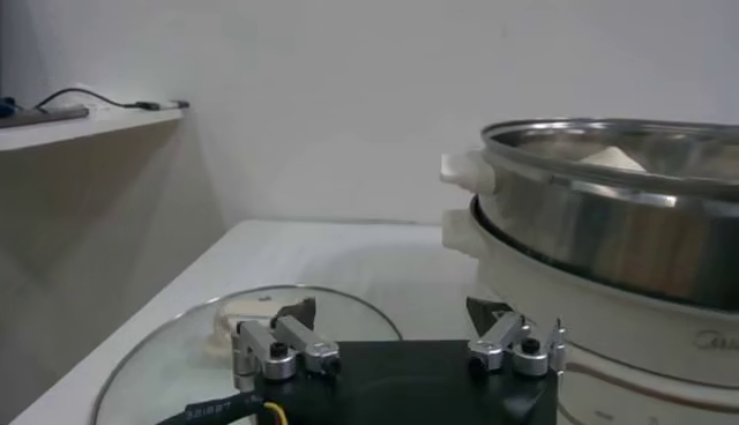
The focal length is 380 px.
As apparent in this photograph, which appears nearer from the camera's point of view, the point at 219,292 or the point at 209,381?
the point at 209,381

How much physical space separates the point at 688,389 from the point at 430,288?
11.82 inches

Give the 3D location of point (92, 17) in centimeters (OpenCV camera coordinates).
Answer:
(-47.7, -33.7, 63.9)

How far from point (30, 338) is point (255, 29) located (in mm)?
929

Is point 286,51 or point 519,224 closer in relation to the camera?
point 519,224

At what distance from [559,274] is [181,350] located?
37.0cm

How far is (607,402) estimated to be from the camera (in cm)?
25.8

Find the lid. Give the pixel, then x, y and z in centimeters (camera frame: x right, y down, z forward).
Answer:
(207, 347), at (-16.5, 13.0, 37.5)

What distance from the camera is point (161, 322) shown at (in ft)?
1.451

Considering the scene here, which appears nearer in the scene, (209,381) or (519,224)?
(519,224)

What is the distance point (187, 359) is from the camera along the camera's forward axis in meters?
0.383

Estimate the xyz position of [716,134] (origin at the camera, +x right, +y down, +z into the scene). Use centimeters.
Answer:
(34.3, -8.1, 37.5)

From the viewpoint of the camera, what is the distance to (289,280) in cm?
53.0

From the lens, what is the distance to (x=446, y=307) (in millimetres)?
467

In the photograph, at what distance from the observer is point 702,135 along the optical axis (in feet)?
1.246

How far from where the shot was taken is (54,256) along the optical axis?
819 millimetres

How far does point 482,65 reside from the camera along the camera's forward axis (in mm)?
607

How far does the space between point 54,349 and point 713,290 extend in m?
1.236
